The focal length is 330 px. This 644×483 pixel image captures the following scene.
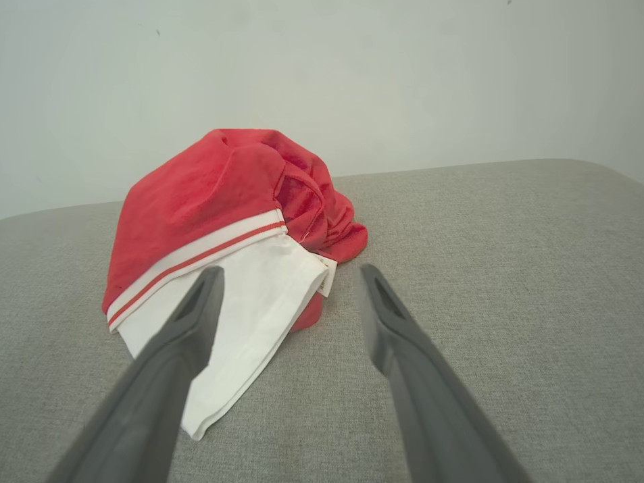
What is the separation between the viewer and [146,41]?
589 mm

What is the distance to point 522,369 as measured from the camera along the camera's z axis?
0.625ft

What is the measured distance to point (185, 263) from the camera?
0.229 meters

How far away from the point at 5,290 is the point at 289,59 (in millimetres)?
533

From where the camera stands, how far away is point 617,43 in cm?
54.5

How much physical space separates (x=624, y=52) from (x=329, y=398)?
721 millimetres

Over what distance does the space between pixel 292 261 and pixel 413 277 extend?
0.100 m

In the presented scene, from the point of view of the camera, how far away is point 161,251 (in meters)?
0.230

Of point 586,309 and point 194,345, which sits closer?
point 194,345

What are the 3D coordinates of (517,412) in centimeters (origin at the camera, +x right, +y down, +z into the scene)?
(10.4, 9.1, 17.2)

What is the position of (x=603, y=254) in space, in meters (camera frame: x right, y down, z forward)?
(0.224, 0.010, 0.268)

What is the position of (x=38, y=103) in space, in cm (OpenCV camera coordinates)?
(-58.2, -28.6, 64.9)

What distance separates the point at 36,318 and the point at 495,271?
0.391 m

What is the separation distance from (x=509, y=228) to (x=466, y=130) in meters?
0.379

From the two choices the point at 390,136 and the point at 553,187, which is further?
the point at 390,136

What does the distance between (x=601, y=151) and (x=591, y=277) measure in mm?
526

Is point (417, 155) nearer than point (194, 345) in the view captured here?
No

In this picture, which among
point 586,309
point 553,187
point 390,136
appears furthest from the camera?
point 390,136

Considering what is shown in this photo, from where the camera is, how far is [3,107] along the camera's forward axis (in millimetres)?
655

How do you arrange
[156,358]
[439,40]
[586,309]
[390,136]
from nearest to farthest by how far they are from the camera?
[156,358] < [586,309] < [439,40] < [390,136]

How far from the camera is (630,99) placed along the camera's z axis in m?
0.580

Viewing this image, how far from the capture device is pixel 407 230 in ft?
1.055

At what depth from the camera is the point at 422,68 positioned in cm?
58.5
